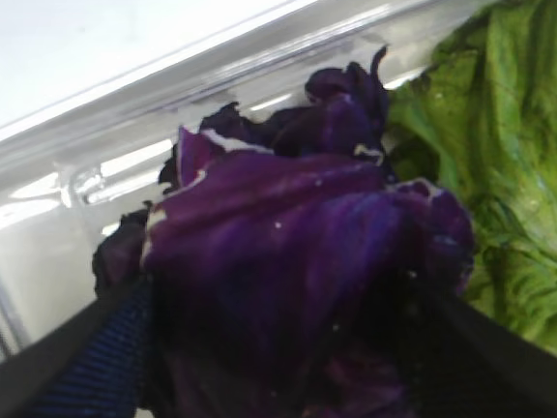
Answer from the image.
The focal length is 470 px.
Estimate how far from the lens the surface at (127, 336) is. (in cm) Leave out the unit. -> 9.7
depth from camera for the cabbage at pixel (289, 276)
(in cm) Leave out the unit. -> 10.4
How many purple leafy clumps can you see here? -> Just one
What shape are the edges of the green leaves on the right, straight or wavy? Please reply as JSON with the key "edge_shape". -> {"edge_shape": "wavy"}
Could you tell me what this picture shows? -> It shows a close-up of a dark purple, crumpled leafy vegetable by a clear plastic container wall, with green leaves to the right.
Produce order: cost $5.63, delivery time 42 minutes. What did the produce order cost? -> The produce order cost $5.63.
